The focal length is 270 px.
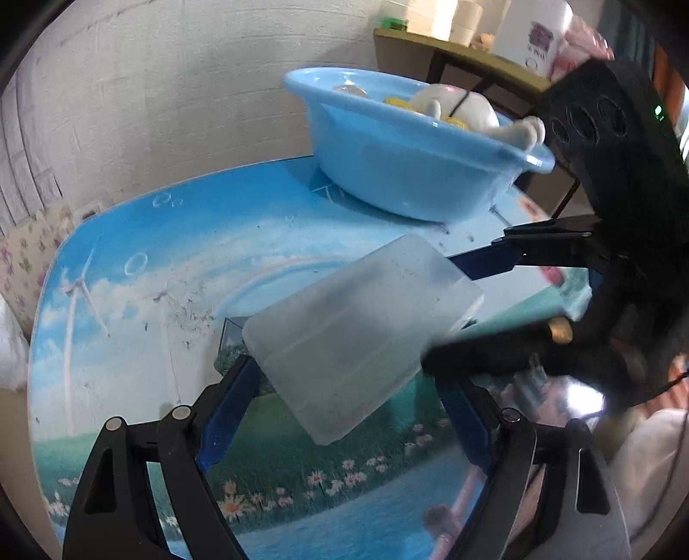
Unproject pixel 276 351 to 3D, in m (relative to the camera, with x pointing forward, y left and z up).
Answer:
(0.099, 0.027, -0.025)

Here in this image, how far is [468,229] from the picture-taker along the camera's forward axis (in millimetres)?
218

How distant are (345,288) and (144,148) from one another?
2.186 feet

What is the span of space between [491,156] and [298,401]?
148mm

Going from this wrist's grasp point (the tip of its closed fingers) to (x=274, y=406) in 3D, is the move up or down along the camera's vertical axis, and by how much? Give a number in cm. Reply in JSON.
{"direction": "down", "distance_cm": 2.0}

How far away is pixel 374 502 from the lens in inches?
3.43

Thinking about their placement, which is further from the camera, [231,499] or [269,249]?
[269,249]

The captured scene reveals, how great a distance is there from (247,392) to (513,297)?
0.190 meters

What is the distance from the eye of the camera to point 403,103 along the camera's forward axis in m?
0.175

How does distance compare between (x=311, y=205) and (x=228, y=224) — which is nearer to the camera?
(x=228, y=224)

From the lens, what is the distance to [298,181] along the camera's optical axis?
0.224 m

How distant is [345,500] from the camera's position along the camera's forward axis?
87 millimetres

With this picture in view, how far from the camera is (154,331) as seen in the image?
121 mm

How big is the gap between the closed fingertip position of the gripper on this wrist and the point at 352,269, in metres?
0.044

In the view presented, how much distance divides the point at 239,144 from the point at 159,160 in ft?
0.717

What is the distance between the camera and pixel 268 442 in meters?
0.099

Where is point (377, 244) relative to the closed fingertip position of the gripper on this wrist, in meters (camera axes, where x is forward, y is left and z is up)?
(0.053, -0.022, 0.065)

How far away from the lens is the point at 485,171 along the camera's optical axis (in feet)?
0.460

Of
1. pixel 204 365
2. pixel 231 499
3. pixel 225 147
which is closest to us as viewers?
pixel 231 499

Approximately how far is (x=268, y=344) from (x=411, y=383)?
74 mm

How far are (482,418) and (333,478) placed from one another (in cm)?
6.8

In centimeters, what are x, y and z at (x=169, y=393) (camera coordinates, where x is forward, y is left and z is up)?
(10.3, 8.8, -5.2)

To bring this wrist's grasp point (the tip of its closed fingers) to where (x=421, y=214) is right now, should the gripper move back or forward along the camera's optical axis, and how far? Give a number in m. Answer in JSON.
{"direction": "forward", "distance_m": 0.059}

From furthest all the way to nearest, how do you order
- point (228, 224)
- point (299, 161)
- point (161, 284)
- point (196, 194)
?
point (299, 161) > point (196, 194) > point (228, 224) > point (161, 284)

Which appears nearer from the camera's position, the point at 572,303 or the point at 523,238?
the point at 523,238

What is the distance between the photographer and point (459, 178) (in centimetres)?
14.9

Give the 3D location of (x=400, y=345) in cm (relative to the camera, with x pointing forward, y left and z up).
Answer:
(10.9, -2.3, -2.4)
